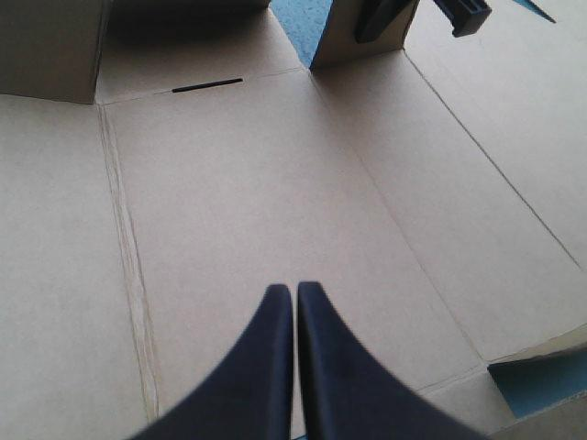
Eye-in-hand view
distance from camera to the box at [274, 183]: 33 centimeters
distance between the box at [274, 183] and point [69, 77]: 18 centimeters
depth order point [169, 103] vs point [131, 296] - farther: point [169, 103]
nearest pick (point [69, 77], point [271, 24]): point [69, 77]
